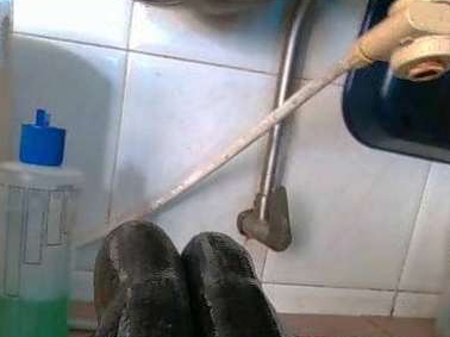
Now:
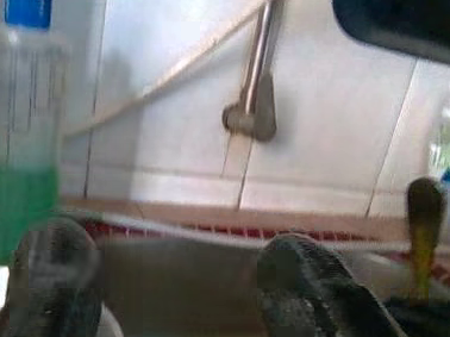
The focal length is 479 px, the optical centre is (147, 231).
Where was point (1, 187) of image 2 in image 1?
[11, 318]
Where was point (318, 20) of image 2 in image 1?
[330, 129]
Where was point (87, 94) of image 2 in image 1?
[102, 204]
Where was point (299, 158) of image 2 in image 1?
[317, 261]
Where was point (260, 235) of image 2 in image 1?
out of view
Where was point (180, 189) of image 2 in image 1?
hidden
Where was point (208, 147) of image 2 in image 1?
hidden
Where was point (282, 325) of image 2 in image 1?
on the gripper
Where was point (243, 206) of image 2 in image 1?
hidden
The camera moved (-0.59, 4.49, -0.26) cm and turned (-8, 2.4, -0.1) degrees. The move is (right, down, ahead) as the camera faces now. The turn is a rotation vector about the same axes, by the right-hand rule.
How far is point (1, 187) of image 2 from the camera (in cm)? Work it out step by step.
Match in image 1: (11, 318)
Lens distortion: small
Without the rotation = (11, 318) rotated by (8, -2.4, 0.1) degrees = (-9, 251)
Shift in y = 251 - 187 = 64 px
Pixels from centre = 251 - 231 = 20 px
Depth = (focal length * move down - pixels from centre * move ahead) / shift = (479 * 4.49 - 20 * (-0.26)) / 64 = (2150.71 - (-5.2)) / 64 = 2155.91 / 64 = 33.7 cm
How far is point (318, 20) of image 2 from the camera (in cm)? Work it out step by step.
Match in image 1: (330, 129)
Lens distortion: small
Without the rotation = (330, 129) rotated by (8, -2.4, 0.1) degrees = (314, 59)
Shift in y = 59 - 20 = 39 px
Pixels from centre = 59 - 231 = -172 px
Depth = (focal length * move down - pixels from centre * move ahead) / shift = (479 * 4.49 - (-172) * (-0.26)) / 39 = (2150.71 - 44.72) / 39 = 2105.99 / 39 = 54.0 cm
